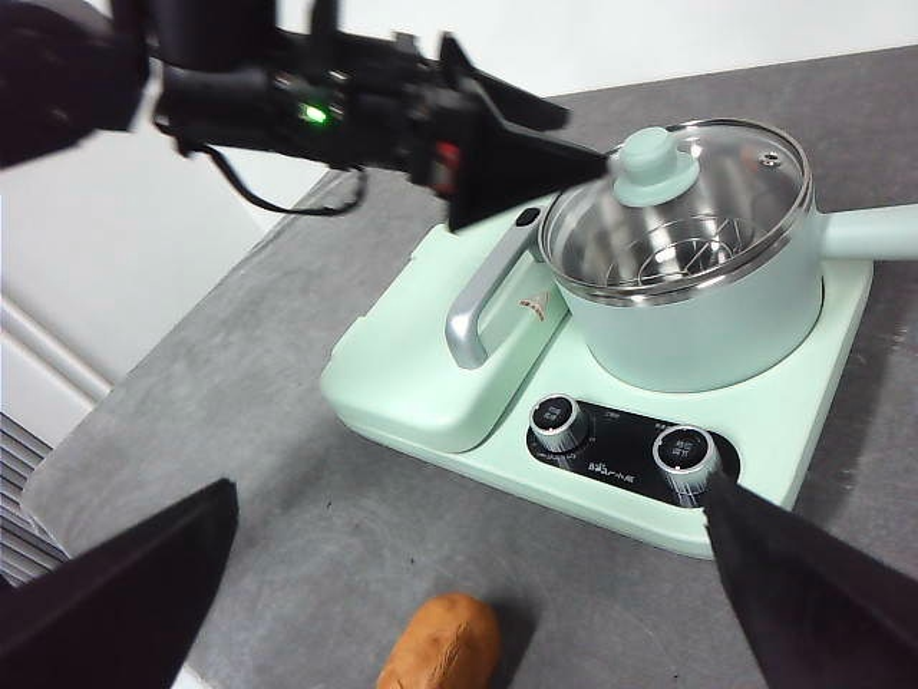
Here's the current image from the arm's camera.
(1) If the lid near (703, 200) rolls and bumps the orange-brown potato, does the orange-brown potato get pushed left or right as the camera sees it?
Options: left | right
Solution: left
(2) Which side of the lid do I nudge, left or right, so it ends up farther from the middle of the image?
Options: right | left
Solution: left
